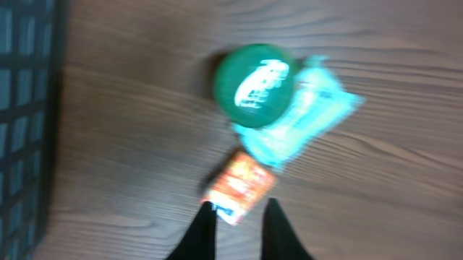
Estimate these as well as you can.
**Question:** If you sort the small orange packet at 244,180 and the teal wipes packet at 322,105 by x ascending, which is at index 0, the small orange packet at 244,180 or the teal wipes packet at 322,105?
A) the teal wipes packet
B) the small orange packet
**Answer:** B

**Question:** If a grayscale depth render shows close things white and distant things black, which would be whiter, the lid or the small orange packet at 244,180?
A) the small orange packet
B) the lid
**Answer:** B

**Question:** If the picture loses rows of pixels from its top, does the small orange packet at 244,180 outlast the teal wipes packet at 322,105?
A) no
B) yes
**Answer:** B

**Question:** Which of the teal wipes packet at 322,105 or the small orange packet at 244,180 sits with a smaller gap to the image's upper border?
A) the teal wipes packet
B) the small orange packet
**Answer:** A

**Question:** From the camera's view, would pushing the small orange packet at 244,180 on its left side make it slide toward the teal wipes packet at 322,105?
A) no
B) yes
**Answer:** B

